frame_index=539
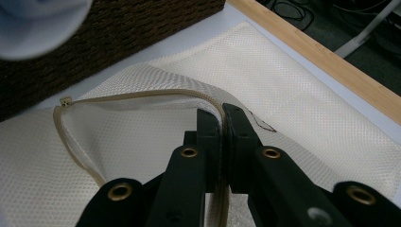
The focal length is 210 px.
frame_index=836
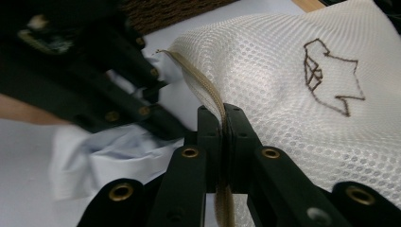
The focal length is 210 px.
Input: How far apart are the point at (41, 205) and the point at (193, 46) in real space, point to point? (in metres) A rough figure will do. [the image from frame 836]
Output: 0.19 meters.
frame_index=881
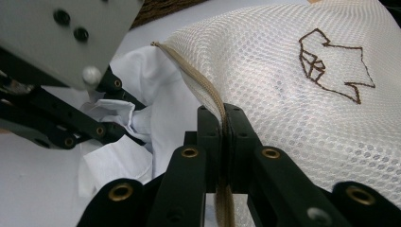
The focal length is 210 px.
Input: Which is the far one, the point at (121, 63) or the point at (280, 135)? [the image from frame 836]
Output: The point at (280, 135).
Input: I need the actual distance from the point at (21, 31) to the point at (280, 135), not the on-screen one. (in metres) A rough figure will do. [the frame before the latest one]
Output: 0.17 meters.
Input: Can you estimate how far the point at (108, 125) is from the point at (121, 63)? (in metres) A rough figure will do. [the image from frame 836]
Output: 0.04 meters.
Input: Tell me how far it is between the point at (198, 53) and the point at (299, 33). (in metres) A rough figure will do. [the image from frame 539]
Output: 0.20 meters.
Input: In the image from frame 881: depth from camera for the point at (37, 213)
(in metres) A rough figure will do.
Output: 0.17 meters.
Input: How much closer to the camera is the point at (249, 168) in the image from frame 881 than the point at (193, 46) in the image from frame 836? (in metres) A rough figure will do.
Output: 0.08 meters.
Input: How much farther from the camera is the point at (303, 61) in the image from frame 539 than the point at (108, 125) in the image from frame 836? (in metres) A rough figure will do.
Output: 0.22 meters.
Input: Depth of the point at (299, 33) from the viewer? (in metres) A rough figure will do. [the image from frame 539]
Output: 0.37 meters.
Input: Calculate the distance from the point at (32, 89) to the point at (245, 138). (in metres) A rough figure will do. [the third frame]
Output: 0.11 meters.
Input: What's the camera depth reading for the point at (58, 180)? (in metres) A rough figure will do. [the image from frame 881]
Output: 0.18 meters.
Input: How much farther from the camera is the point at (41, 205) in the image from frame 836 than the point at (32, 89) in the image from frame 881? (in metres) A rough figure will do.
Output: 0.07 meters.
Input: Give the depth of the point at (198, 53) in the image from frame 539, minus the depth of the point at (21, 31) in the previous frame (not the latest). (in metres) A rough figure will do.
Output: 0.23 meters.
